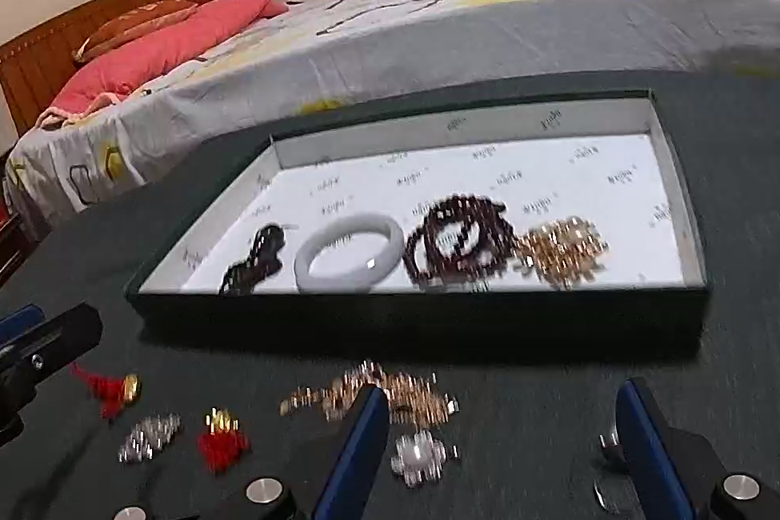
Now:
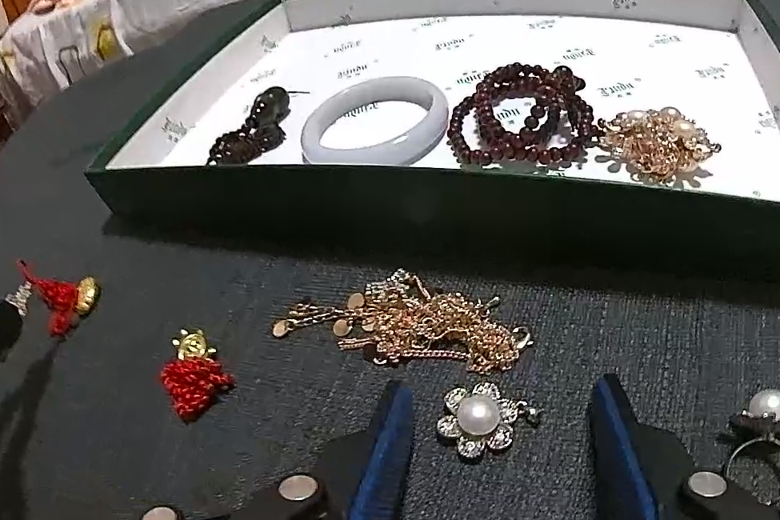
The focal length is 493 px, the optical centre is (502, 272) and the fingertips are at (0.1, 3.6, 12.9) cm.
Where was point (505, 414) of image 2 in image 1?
[437, 454]
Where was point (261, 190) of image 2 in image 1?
[265, 311]
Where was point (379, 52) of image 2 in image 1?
[353, 189]
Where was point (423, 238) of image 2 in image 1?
[385, 339]
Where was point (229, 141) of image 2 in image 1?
[238, 270]
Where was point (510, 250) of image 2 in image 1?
[445, 343]
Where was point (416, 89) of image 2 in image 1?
[379, 223]
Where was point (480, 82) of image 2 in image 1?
[427, 213]
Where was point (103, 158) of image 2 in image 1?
[136, 282]
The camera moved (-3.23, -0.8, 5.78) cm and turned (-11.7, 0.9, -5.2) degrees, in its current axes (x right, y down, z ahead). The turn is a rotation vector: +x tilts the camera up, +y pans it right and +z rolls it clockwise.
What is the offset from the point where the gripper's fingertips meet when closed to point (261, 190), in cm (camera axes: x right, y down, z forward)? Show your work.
Match in image 1: (265, 311)
Lens distortion: too large to triangulate
Depth by eye ~ 15.8 cm
Right of the camera ~ -8.6 cm
Down from the camera ~ -2.9 cm
From the fingertips = (right, down, depth) - fingertips = (-8.6, -2.9, 15.8) - (0.1, 3.6, 12.9) = (-8.7, -6.5, 2.9) cm
If I closed now, would that point be between the fingertips? no
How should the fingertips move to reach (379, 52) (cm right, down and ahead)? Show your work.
Match in image 1: (353, 189)
Lens distortion: too large to triangulate
Depth by eye ~ 27.3 cm
Right of the camera ~ -7.5 cm
Down from the camera ~ -13.4 cm
From the fingertips = (right, down, depth) - fingertips = (-7.5, -13.4, 27.3) - (0.1, 3.6, 12.9) = (-7.6, -17.0, 14.4) cm
If I closed now, would that point be between the fingertips? no
